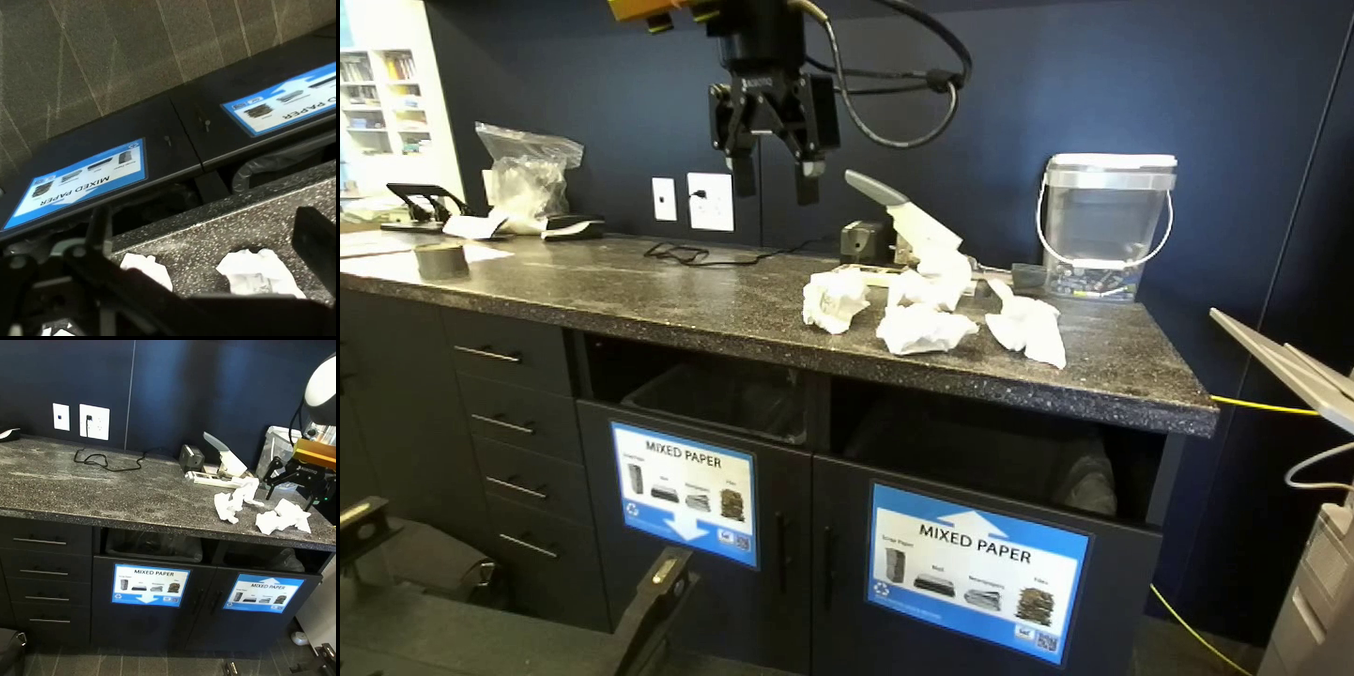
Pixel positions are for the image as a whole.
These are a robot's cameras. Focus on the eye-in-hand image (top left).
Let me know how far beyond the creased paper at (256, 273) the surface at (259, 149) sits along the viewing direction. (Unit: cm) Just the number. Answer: 17.1
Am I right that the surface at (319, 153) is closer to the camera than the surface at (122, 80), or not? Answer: Yes
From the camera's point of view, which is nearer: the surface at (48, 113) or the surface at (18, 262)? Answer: surface at (18, 262)
